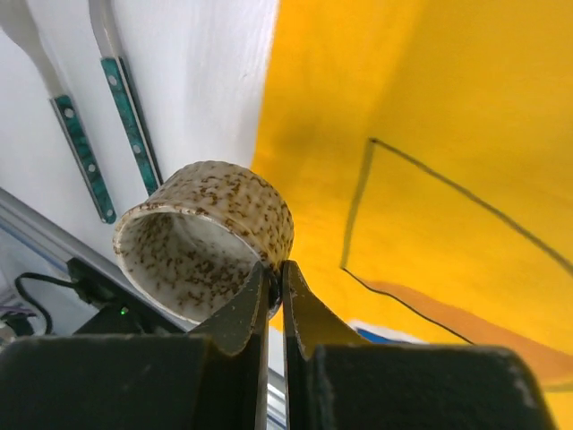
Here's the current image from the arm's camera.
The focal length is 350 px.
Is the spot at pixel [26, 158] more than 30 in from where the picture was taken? No
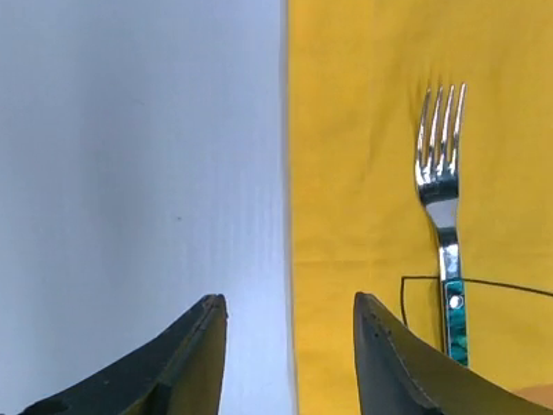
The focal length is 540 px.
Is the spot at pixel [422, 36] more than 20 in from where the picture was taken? No
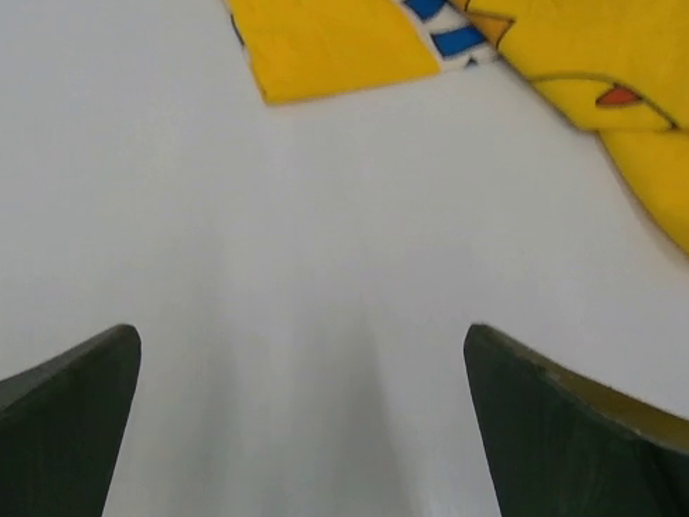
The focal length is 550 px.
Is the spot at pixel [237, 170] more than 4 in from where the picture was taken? Yes
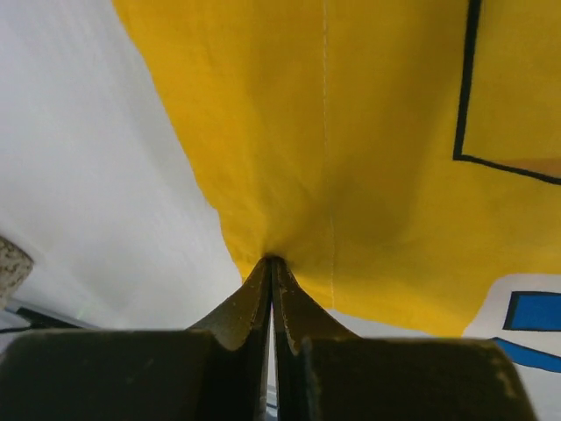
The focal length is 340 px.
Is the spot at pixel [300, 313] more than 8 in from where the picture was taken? No
